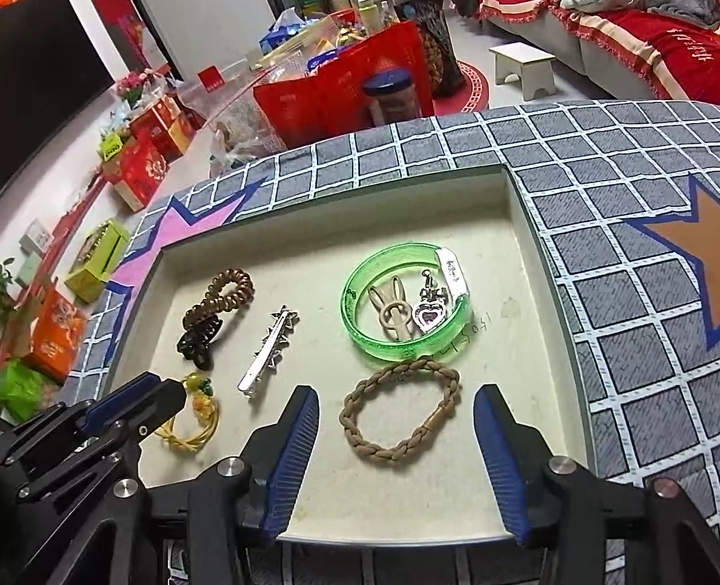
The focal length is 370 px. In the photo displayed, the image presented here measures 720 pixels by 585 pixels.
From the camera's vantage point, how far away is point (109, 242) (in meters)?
1.517

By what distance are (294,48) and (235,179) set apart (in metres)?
0.677

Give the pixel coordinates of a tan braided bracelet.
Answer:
(399, 453)

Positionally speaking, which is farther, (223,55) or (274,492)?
(223,55)

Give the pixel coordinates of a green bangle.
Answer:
[355, 311]

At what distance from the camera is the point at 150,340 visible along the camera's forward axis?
10.62 inches

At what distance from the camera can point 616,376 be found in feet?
0.494

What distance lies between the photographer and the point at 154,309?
0.281m

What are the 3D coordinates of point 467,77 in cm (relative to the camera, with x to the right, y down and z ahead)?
(26.7, -56.3, 82.8)

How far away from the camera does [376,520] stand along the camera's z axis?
0.149 metres

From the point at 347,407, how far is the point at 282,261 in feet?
0.440

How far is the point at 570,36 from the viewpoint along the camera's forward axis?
1004mm

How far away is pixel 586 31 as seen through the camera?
0.870m

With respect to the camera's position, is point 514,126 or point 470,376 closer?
point 470,376

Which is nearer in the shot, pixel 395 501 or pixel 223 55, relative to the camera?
pixel 395 501

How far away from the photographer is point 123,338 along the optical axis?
0.246 m

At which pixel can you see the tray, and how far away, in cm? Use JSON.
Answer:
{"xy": [196, 424], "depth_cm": 21.4}

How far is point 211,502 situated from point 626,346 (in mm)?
194

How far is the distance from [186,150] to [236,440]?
8.428ft

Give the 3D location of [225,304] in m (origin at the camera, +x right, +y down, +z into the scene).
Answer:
(-0.095, 0.008, 0.251)
